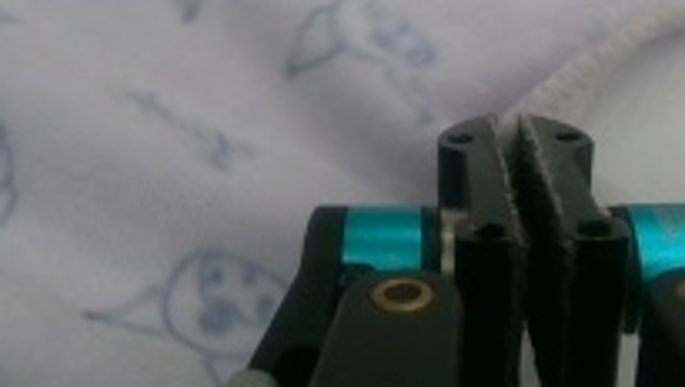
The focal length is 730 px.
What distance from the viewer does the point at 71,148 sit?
123 mm

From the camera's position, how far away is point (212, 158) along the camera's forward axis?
118mm

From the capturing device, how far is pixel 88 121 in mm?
125

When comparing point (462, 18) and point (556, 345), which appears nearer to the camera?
point (556, 345)

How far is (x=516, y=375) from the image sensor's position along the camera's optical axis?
0.080 m

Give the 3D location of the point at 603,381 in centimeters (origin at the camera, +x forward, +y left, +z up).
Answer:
(7.8, -2.9, -2.1)

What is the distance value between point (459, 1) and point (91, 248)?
78 mm

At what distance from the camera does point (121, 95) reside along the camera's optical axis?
0.422 feet

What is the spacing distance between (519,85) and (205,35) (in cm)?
5.9

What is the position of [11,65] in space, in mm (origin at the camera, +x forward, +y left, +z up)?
(134, 57, 23)

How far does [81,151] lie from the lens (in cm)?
12.2

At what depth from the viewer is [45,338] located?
0.349 ft

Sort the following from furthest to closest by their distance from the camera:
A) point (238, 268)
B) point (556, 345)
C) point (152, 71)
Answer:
point (152, 71) → point (238, 268) → point (556, 345)

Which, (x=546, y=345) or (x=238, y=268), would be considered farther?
(x=238, y=268)

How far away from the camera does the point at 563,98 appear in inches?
4.26

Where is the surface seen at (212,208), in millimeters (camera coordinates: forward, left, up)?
(114, 19, -2)

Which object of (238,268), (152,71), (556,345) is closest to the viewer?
(556,345)

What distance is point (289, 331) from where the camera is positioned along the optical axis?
75 millimetres

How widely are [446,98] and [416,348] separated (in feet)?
0.205

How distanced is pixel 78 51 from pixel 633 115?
9.8 cm

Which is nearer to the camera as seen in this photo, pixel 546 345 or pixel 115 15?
pixel 546 345

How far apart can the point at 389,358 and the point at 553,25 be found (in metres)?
0.083
